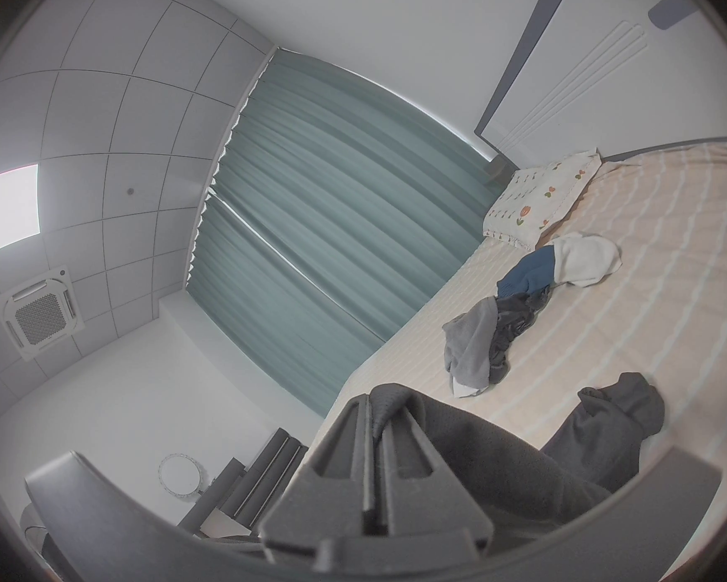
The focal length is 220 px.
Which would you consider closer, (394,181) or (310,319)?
(394,181)

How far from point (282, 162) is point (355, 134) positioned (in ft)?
2.34

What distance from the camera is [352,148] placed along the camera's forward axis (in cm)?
150.4

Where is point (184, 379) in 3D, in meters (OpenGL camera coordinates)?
(-2.344, -1.174, -2.216)

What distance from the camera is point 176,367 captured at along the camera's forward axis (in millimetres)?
2249

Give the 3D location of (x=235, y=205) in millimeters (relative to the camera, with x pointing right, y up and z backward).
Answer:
(-1364, 889, -1991)

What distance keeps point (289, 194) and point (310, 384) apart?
2130 mm

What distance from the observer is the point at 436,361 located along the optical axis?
29.38 inches

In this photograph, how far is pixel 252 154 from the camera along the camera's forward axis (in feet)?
5.72

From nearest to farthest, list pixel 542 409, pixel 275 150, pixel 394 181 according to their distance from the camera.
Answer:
pixel 542 409 < pixel 394 181 < pixel 275 150

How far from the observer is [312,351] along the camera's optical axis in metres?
2.30

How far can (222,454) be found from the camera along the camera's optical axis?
1.91 m

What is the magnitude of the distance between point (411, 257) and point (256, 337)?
209.9cm

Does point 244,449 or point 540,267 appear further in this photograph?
point 244,449

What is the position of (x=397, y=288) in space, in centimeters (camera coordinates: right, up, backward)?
(28.3, 1.6, -178.8)

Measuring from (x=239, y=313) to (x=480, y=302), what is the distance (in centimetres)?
271.6

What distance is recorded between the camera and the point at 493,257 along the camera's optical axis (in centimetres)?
89.0

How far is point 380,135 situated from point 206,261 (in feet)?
8.23

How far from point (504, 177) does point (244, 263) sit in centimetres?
249.9

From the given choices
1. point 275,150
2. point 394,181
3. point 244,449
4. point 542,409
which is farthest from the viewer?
point 244,449

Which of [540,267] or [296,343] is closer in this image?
[540,267]

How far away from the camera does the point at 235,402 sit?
239.5 centimetres

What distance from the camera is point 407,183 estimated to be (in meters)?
1.49
